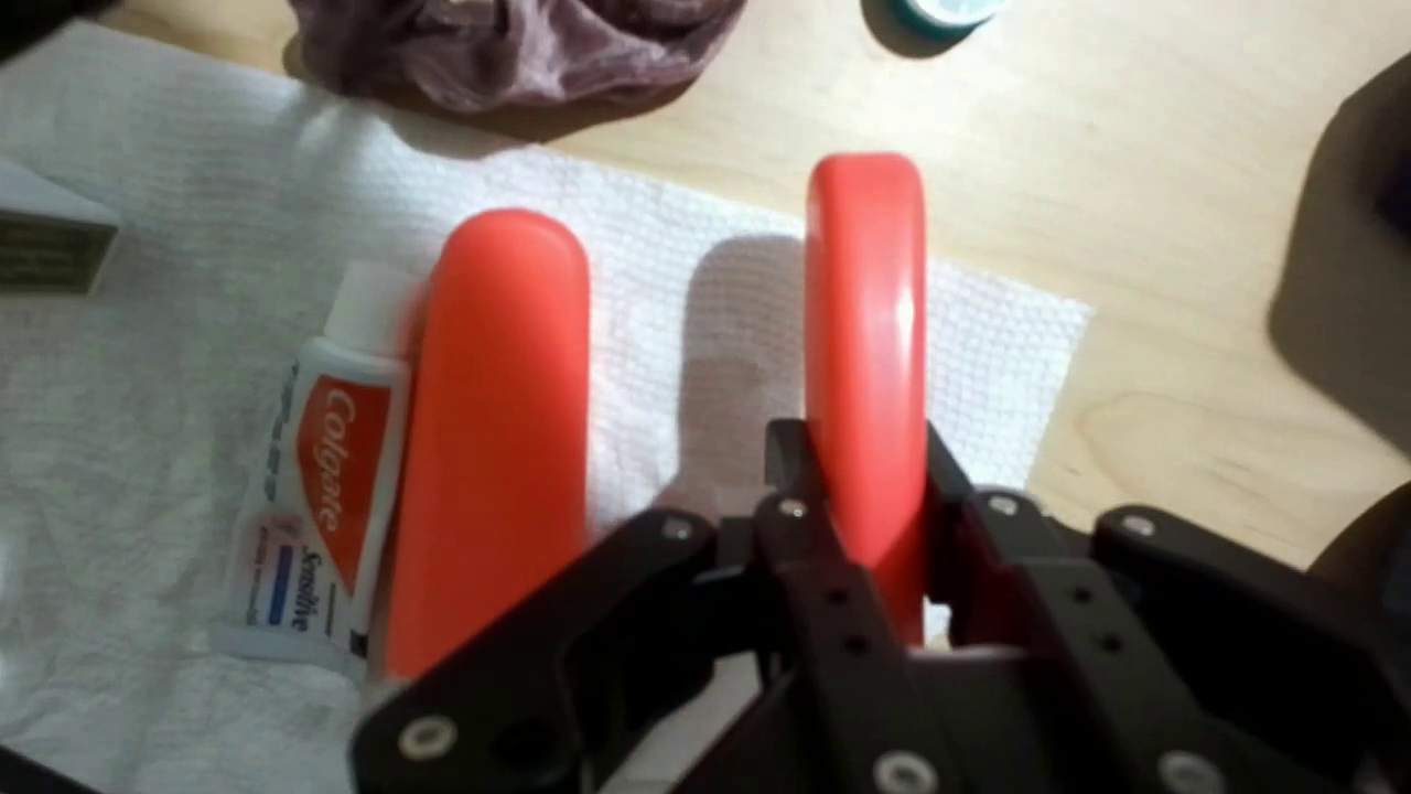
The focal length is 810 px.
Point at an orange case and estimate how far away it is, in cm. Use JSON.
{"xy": [864, 277], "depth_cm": 14.1}
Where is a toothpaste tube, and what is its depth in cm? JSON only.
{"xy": [332, 484], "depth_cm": 18.1}
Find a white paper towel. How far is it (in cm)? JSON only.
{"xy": [1002, 353], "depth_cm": 21.7}
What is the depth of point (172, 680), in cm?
20.4
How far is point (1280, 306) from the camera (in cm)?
22.2
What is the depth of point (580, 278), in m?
0.18
